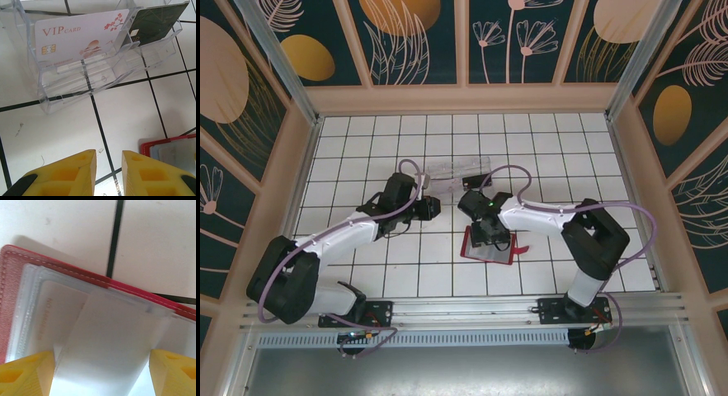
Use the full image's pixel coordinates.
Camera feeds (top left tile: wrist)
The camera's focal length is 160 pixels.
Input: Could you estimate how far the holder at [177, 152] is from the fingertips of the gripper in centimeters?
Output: About 17.2 centimetres.
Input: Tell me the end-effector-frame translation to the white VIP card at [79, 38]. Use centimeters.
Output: Head 2.5 centimetres to the left, 5.7 centimetres up and 7.6 centimetres forward.
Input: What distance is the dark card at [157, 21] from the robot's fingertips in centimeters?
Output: 16.3 centimetres away.
